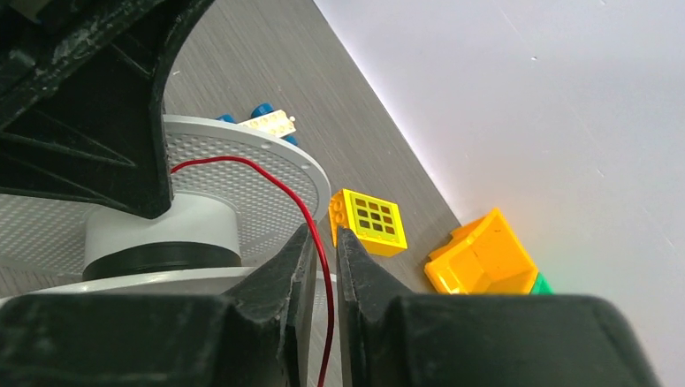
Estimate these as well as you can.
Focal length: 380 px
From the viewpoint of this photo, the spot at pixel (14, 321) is 3.2 cm away.
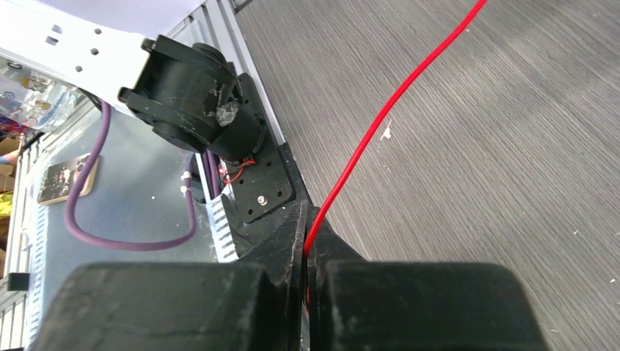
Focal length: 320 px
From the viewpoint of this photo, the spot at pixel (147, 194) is 45.0 cm away.
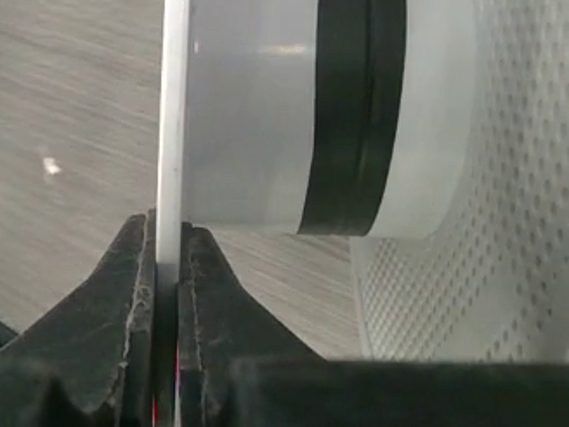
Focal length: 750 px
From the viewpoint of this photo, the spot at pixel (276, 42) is 15.1 cm away.
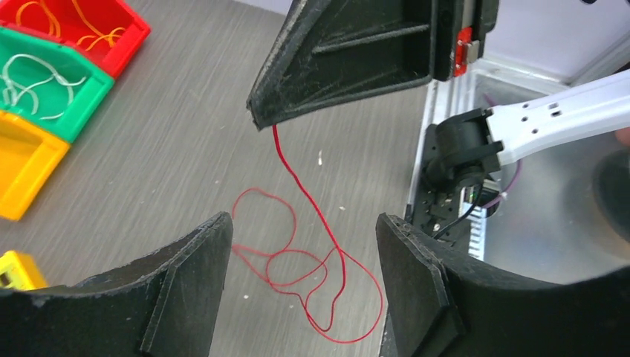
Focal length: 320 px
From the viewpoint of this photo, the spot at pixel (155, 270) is 8.0 cm away.
